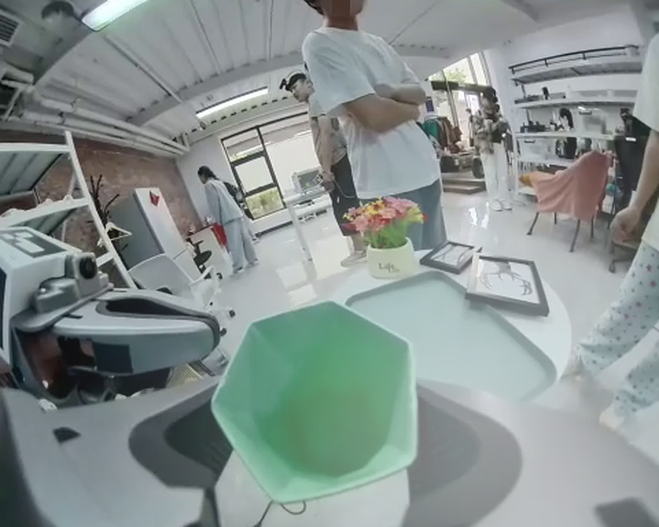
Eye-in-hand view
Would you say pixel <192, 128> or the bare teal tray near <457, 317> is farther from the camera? pixel <192, 128>
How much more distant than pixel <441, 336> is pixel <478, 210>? 7.4 ft
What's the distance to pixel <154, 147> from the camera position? 9.0 ft
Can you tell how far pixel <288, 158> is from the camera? 15.2 ft
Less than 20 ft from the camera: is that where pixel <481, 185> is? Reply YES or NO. YES
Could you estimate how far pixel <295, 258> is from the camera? 9.0 ft
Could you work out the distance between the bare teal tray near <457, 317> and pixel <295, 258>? 8.3 ft
